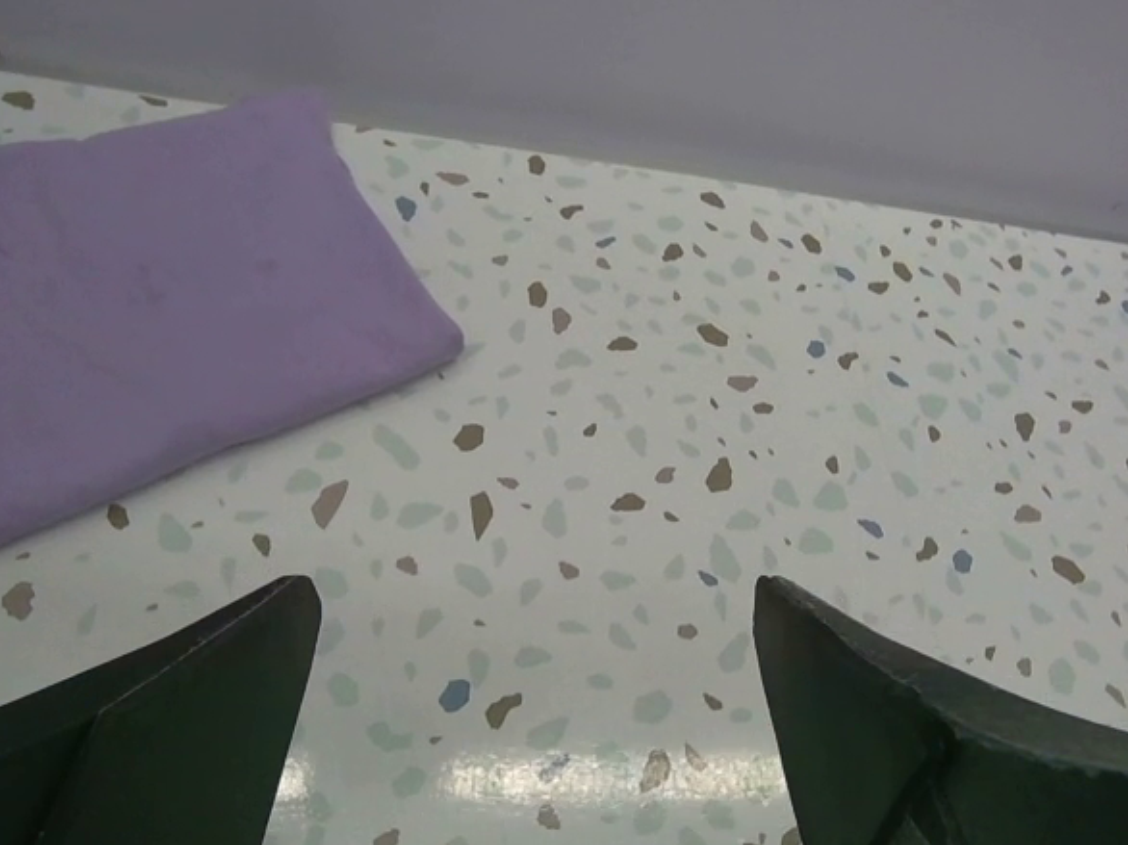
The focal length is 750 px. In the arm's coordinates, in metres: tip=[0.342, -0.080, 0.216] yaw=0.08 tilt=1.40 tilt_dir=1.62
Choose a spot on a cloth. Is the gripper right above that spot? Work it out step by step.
Cloth: pixel (179, 289)
Going straight down, the gripper lands at: (460, 774)
Gap right in the image ≈ -0.163 m
Gap up in the image ≈ 0.221 m
Image right, in the arm's axes = (cos(yaw), sin(yaw)) = (cos(0.08), sin(0.08)) = (0.997, 0.080)
Image up, in the arm's axes = (-sin(yaw), cos(yaw)) = (-0.080, 0.997)
Move = gap right × image right + gap up × image up = -0.163 × (0.997, 0.080) + 0.221 × (-0.080, 0.997) = (-0.180, 0.207) m
New position = tip + move = (0.342, -0.080) + (-0.180, 0.207) = (0.162, 0.127) m
Length of the move = √((-0.180)² + 0.207²) = 0.274 m
Lined up (within 0.02 m)? 0.274 ≥ 0.02, so no
